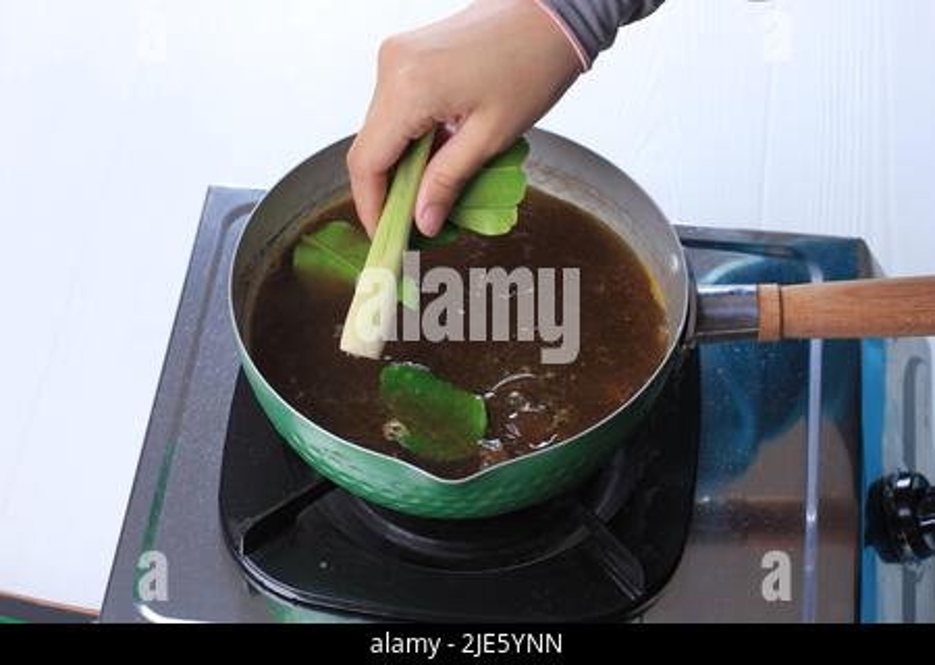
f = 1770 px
**Report the depth value at the lemongrass stalk @ (385, 258). In m, please. Format: JSON**
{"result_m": 0.690}

**Checking: how far is the stove burner @ (466, 553) from my camera right now? In m, please. Format: JSON**
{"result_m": 0.717}

**whats closer to the camera the spot at pixel (873, 88) or the spot at pixel (375, 296)
Format: JSON**
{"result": "spot at pixel (375, 296)"}

**what depth is the pot rim @ (514, 460) at
In m, please. Format: JSON**
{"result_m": 0.642}

**In this photo, does the green lime leaf @ (341, 258) lie less than 1 m from the point the shot was taken from? Format: JSON**
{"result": true}

**Give me the depth of the spot at pixel (316, 306). In m, please. Format: JSON**
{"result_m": 0.733}

**depth from camera for the spot at pixel (850, 541)
In m, please. Format: JSON**
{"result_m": 0.729}

